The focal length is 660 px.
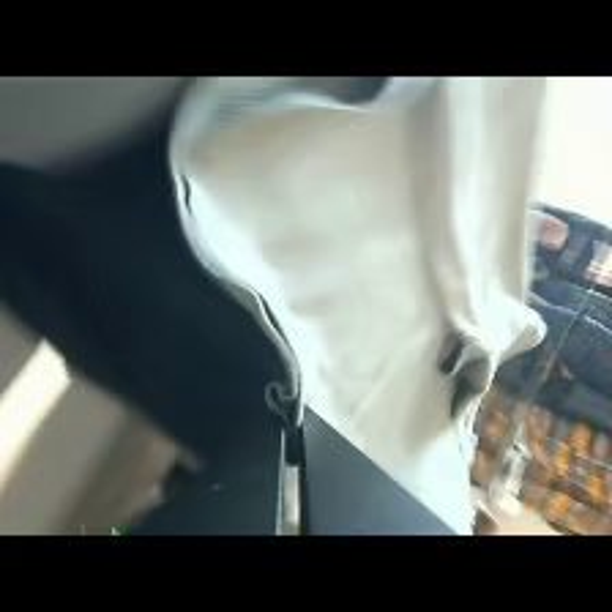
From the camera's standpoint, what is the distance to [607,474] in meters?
1.27
